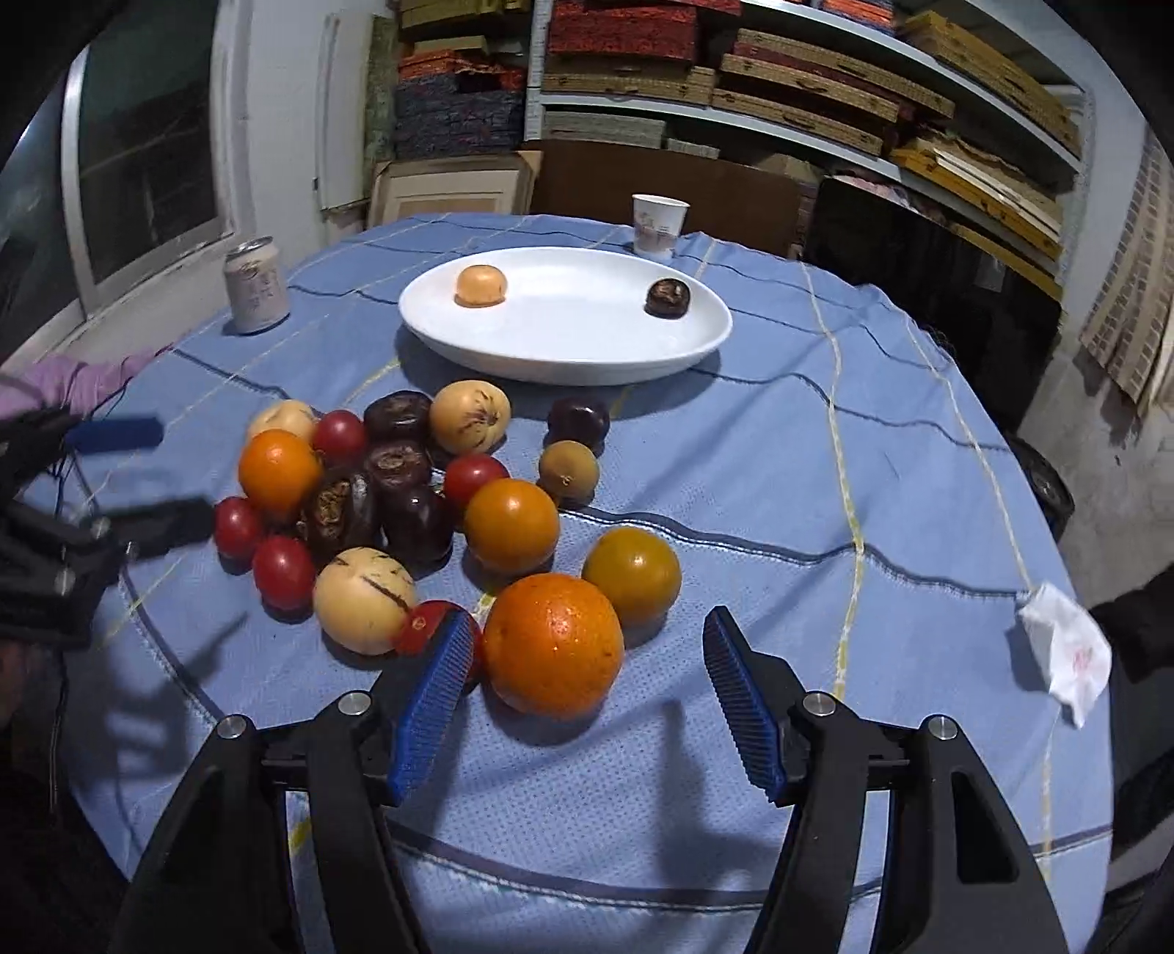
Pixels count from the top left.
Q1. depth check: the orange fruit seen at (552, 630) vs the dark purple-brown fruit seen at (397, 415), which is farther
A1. The dark purple-brown fruit, I'd say.

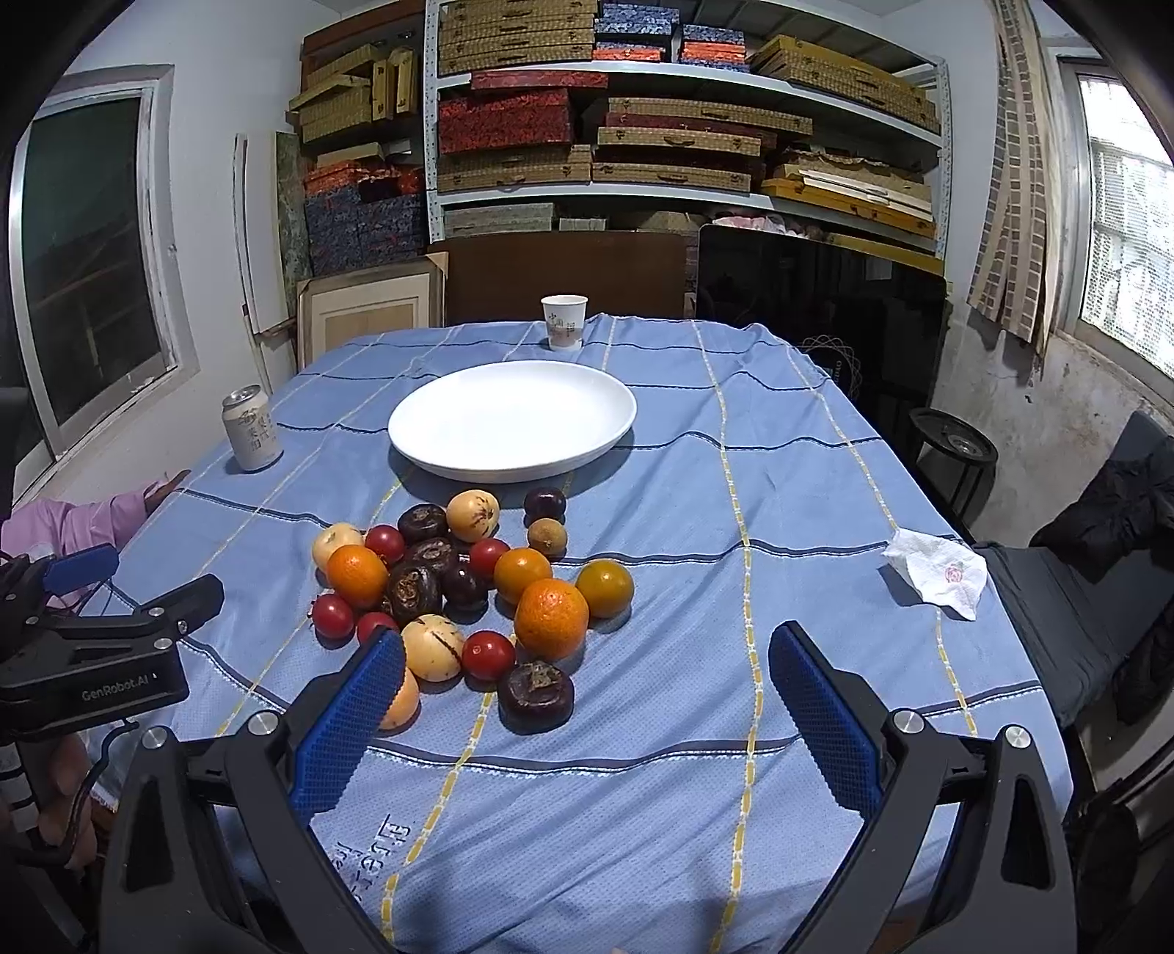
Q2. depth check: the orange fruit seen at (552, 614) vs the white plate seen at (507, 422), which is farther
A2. The white plate, I'd say.

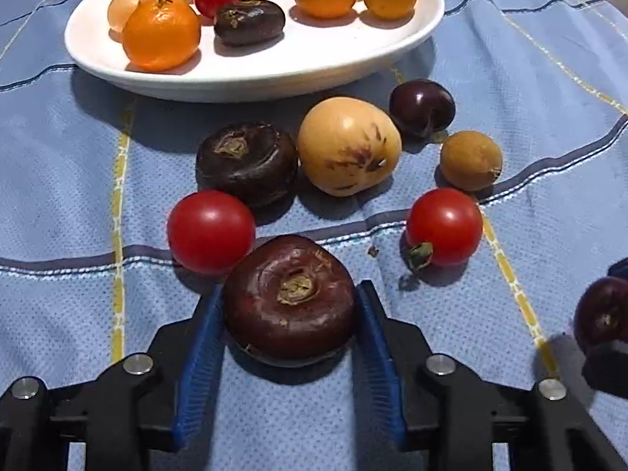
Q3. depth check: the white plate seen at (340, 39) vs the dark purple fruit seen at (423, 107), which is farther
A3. The white plate, I'd say.

